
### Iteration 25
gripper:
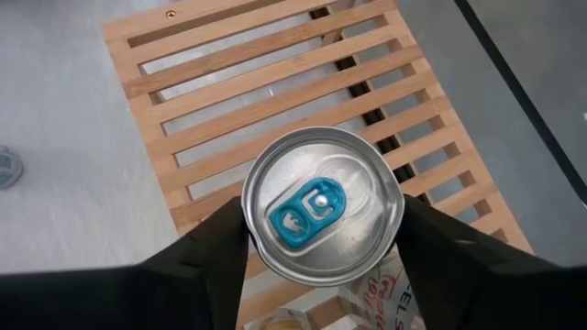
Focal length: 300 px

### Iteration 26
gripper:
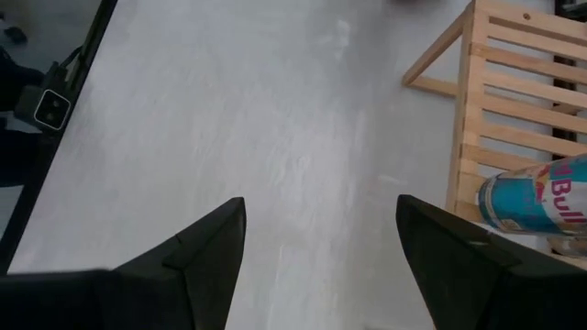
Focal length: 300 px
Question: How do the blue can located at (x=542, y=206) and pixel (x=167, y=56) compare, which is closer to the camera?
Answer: the blue can located at (x=542, y=206)

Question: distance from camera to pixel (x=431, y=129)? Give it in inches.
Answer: approx. 18.2 inches

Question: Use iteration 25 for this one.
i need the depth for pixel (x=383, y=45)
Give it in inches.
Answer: approx. 11.0 inches

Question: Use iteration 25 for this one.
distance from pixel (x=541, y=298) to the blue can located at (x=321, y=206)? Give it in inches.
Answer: approx. 2.2 inches

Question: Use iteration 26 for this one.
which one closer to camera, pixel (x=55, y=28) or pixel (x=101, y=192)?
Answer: pixel (x=101, y=192)

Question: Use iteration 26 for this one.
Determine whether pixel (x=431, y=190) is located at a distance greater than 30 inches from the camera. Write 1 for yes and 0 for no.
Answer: 0

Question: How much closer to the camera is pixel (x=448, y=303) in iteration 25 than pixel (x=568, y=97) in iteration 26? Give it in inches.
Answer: 8.8 inches

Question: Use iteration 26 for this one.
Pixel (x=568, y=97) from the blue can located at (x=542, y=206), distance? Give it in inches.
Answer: approx. 6.8 inches

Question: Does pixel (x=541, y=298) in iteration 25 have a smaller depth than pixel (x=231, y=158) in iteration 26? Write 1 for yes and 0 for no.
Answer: 1

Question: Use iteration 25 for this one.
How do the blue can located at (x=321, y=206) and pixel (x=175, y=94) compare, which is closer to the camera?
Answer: the blue can located at (x=321, y=206)

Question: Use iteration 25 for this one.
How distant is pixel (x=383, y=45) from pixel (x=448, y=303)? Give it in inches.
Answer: approx. 10.2 inches

